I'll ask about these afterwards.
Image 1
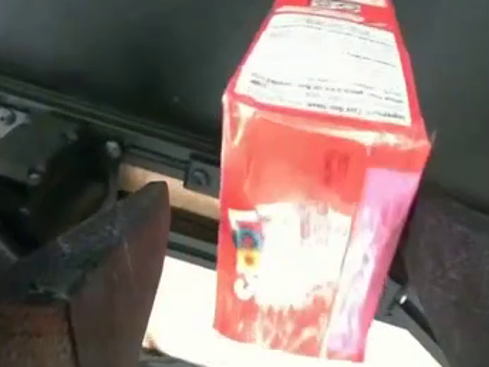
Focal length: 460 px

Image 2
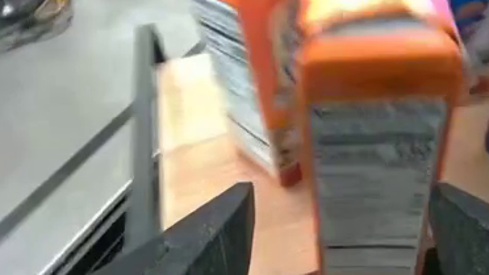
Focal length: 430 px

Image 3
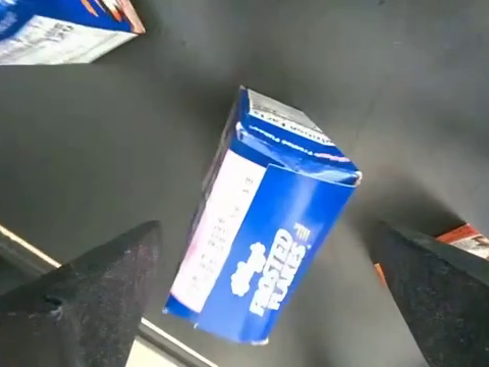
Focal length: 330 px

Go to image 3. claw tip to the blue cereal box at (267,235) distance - 0.009 metres
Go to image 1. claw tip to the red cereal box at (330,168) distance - 0.027 metres
